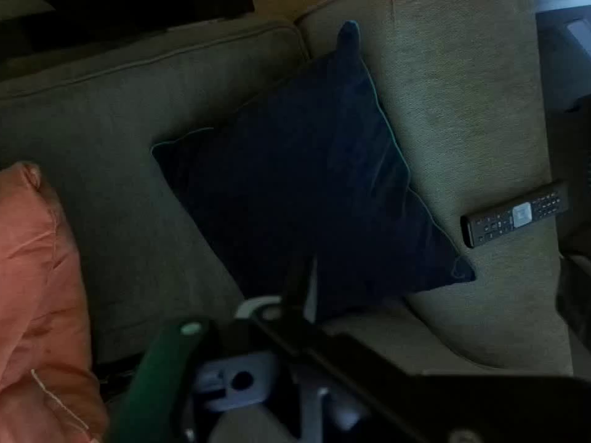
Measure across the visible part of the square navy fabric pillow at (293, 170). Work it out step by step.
True span ~ 35.5 cm
Endpoints: (259, 97), (358, 306)
Span in pixels = sqrt((358 - 259)**2 + (306 - 97)**2) = 231 px
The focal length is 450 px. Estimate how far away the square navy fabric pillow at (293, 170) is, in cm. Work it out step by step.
Distance = focal length * true span / span in pixels = 450 * 35.5 / 231 = 69.2 cm
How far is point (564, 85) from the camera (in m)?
0.84
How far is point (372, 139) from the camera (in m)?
0.65
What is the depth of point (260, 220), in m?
0.70
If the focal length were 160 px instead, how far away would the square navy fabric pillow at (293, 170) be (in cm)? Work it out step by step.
Distance = focal length * true span / span in pixels = 160 * 35.5 / 231 = 24.6 cm
